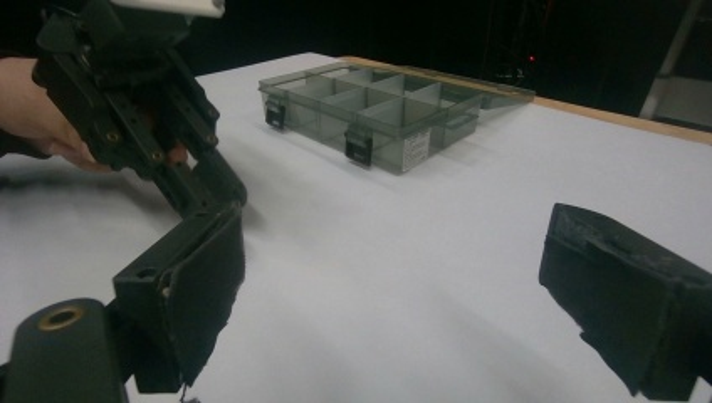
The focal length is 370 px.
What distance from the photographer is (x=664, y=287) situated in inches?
2.45

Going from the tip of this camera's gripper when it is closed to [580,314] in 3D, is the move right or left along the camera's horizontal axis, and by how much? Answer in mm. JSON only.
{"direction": "right", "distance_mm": 42}

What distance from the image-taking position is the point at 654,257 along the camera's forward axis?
0.225ft

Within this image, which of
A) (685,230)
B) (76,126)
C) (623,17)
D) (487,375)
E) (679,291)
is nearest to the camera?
(679,291)

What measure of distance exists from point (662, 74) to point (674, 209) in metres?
1.430

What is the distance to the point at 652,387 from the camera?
0.067 m

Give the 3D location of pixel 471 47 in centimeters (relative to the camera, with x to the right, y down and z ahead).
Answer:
(49.0, -65.0, 154.0)

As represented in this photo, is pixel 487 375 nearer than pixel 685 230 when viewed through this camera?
Yes

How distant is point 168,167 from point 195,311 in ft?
0.513

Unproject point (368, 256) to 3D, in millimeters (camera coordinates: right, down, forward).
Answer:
(8, 33, 219)

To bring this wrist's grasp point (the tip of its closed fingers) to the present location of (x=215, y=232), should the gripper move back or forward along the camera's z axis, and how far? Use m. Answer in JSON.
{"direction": "back", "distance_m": 0.035}

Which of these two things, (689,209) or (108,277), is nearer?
(108,277)

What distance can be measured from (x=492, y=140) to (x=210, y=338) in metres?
0.328

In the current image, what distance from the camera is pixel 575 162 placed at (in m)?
0.308

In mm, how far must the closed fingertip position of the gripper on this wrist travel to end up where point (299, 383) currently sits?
88

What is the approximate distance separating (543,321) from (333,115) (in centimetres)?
22.2

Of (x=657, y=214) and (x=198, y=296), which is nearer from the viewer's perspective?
(x=198, y=296)

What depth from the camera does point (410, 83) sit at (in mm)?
400

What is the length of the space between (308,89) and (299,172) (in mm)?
121

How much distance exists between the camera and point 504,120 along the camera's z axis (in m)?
0.389

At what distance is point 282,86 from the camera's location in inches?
15.30

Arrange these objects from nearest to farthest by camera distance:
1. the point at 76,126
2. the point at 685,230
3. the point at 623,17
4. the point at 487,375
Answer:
the point at 487,375
the point at 76,126
the point at 685,230
the point at 623,17

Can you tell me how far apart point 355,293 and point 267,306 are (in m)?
0.046

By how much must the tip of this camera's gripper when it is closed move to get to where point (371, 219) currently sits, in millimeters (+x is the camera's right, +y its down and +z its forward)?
(2, 6, 136)

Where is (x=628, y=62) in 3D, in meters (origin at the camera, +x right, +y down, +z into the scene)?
(0.994, -0.502, 1.316)

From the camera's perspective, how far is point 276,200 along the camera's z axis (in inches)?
10.67

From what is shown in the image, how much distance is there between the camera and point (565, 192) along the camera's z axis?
27.0cm
